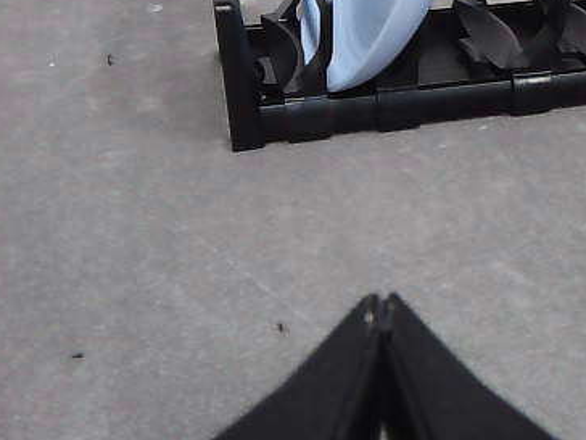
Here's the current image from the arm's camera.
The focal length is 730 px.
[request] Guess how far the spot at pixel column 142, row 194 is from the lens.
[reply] around 350 mm
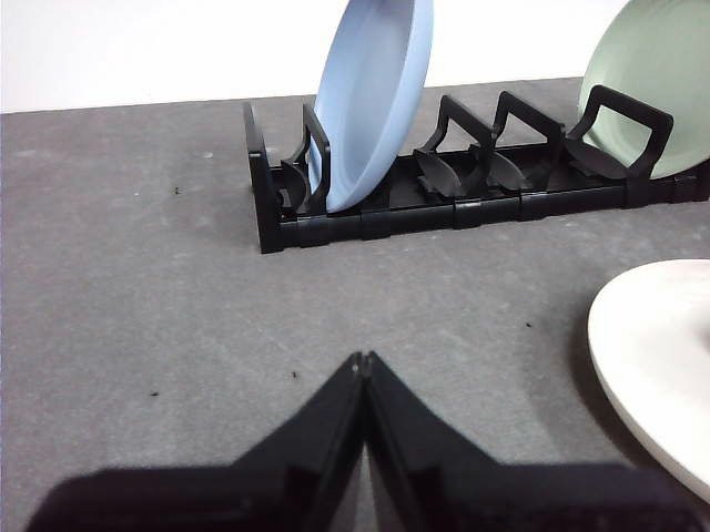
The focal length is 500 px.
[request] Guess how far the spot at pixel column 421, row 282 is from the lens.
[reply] around 345 mm
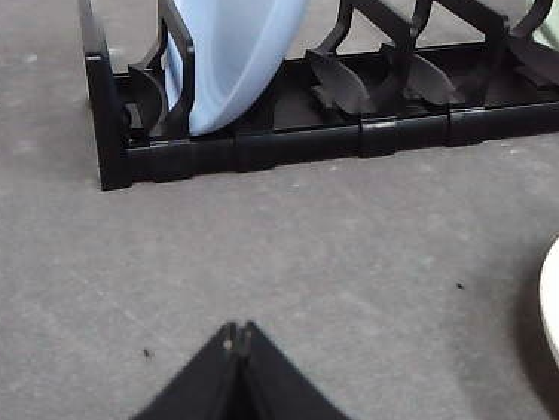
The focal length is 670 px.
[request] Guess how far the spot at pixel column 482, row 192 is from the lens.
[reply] around 381 mm
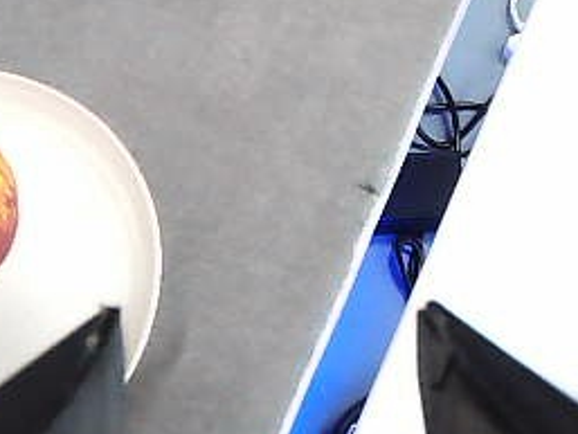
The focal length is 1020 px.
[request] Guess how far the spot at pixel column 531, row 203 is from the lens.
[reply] around 490 mm
